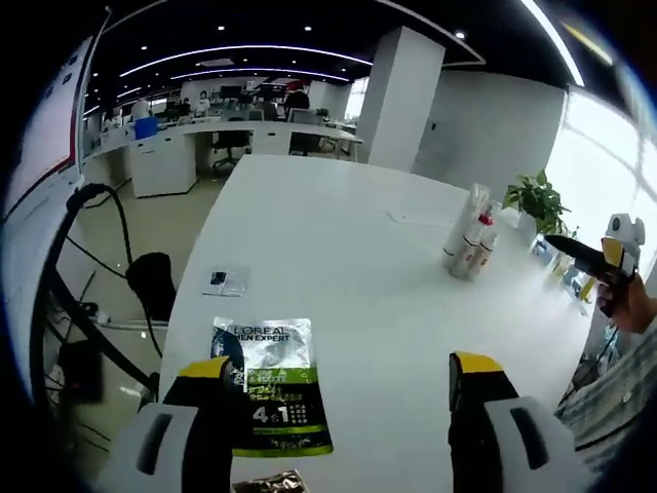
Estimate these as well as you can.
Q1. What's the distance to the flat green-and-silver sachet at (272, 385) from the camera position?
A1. 18 cm

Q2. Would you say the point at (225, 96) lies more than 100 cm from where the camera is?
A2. yes

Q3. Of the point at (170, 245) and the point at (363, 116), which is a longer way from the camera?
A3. the point at (363, 116)

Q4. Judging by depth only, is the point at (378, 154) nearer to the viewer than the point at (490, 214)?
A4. no

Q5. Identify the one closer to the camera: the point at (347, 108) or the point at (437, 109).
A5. the point at (437, 109)

